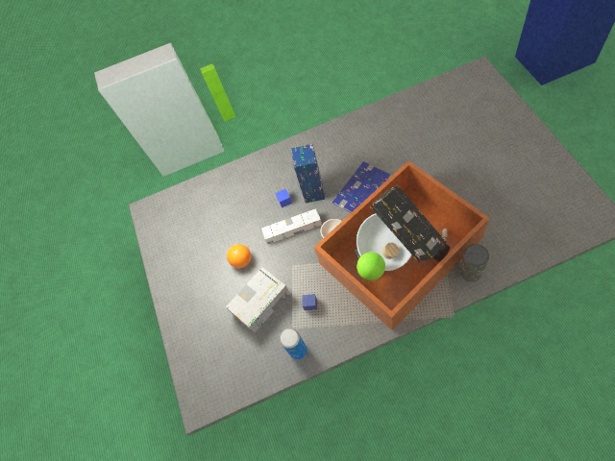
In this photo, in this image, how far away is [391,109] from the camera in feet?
5.642

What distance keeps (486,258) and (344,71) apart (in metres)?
1.746

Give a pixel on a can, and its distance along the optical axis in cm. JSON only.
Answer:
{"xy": [474, 262], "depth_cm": 127.6}

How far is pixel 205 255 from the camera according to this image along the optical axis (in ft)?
5.124

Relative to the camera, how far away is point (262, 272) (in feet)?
4.698

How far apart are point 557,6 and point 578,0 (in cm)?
9.5

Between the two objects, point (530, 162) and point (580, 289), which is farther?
point (580, 289)

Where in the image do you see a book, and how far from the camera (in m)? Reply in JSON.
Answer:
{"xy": [360, 186], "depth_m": 1.575}

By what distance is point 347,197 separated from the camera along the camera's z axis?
1565mm

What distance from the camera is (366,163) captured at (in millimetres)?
1614

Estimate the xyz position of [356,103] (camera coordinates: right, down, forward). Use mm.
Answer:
(266, -683, 2580)

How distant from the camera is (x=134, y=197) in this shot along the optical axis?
8.270ft

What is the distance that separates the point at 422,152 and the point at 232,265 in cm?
73.2

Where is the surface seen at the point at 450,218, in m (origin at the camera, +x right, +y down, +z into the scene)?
(0.442, -0.037, 1.479)

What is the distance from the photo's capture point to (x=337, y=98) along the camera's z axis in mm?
2617

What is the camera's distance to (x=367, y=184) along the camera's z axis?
5.166 ft

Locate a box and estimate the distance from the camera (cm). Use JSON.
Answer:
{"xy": [258, 300], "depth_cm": 139.3}

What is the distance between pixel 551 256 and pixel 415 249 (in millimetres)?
421

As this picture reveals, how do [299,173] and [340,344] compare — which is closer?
[340,344]
